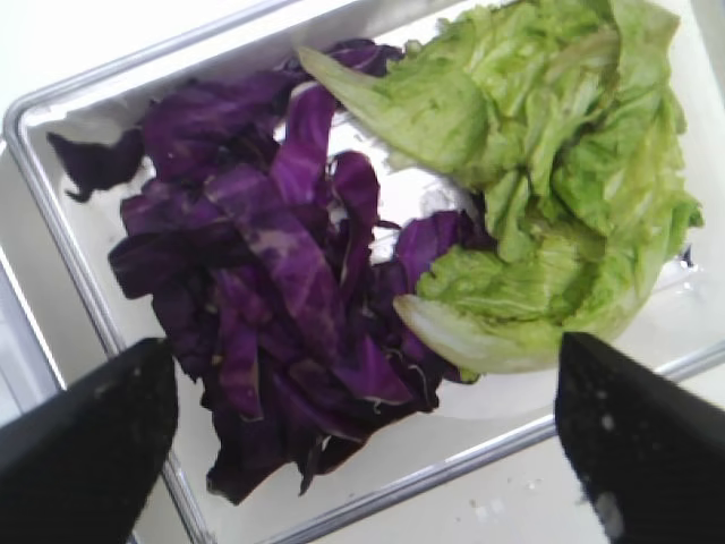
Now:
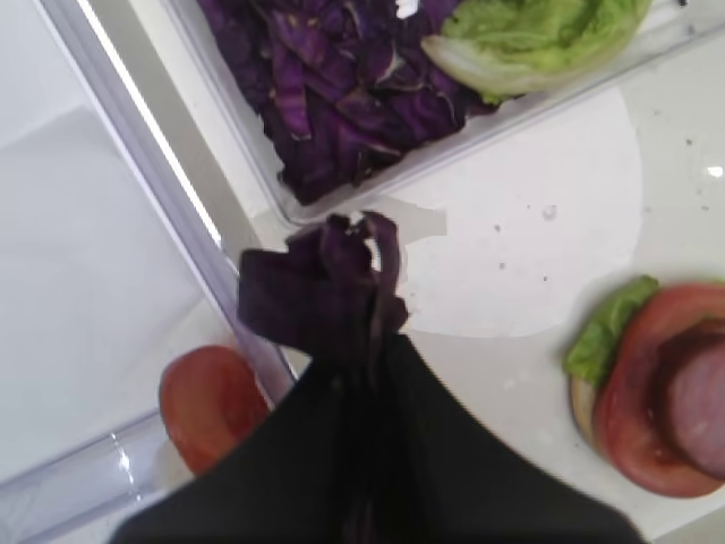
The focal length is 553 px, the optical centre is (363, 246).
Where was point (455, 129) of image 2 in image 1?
[427, 409]
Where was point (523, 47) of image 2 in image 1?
[508, 315]
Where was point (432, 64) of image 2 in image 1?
[405, 327]
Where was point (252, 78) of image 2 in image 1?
[191, 344]
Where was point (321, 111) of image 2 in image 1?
[271, 377]
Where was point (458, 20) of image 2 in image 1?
[436, 276]
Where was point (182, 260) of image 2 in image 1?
hidden
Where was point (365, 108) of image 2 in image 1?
[323, 378]
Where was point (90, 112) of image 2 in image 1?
[2, 350]
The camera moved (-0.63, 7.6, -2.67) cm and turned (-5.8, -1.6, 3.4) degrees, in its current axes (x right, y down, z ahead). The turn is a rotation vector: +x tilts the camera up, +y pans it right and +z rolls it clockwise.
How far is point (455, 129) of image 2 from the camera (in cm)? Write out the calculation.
In image 1: (427, 409)
Lens distortion: small
With the camera's turn undone = (427, 409) rotated by (5.8, 1.6, -3.4) degrees = (449, 346)
Shift in y = 346 − 129 = 217 px
Pixels from centre = 346 − 246 = 100 px
Depth = (focal length × move down − pixels from centre × move ahead) / shift = (553 × 7.6 − 100 × (-2.67)) / 217 = (4202.8 − (-267)) / 217 = 4469.8 / 217 = 20.6 cm
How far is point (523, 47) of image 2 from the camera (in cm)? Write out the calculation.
In image 1: (508, 315)
Lens distortion: small
With the camera's turn undone = (508, 315) rotated by (5.8, 1.6, -3.4) degrees = (526, 250)
Shift in y = 250 − 47 = 203 px
Pixels from centre = 250 − 246 = 4 px
Depth = (focal length × move down − pixels from centre × move ahead) / shift = (553 × 7.6 − 4 × (-2.67)) / 203 = (4202.8 − (-10.68)) / 203 = 4213.48 / 203 = 20.8 cm
